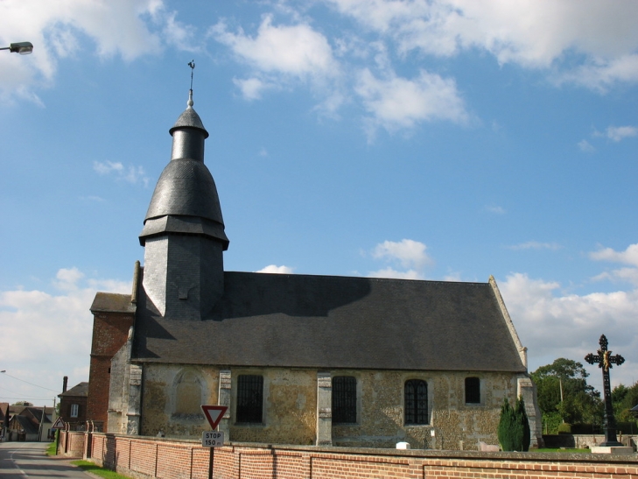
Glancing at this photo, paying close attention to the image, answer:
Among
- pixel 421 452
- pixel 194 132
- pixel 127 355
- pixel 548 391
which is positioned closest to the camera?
pixel 421 452

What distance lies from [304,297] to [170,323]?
6.09 metres

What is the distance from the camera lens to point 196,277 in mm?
25925

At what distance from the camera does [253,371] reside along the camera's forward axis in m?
24.4

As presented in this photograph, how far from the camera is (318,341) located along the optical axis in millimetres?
25593

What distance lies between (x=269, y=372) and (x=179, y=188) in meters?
8.76

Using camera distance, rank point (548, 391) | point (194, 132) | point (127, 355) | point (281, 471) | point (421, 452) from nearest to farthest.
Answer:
point (421, 452) < point (281, 471) < point (127, 355) < point (194, 132) < point (548, 391)

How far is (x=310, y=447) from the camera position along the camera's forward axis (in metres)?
10.3

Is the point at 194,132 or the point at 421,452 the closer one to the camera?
the point at 421,452

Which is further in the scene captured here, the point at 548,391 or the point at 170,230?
the point at 548,391

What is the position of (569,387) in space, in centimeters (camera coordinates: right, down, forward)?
(2760, 1632, 6867)

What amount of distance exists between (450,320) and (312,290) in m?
6.32

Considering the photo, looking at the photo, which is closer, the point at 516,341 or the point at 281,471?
the point at 281,471

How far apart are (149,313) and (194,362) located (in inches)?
125

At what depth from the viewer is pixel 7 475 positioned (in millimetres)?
19021

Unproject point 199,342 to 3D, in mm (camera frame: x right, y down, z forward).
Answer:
(-4740, 4086, 24628)

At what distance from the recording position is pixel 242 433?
931 inches

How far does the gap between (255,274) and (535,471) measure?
22.4m

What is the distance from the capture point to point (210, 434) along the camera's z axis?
11.0 metres

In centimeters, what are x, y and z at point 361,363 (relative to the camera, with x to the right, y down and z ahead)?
(171, 497, 2489)

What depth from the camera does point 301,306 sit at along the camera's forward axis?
27.3 meters

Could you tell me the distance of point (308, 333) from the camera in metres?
26.0

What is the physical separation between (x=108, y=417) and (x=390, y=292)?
13.2m
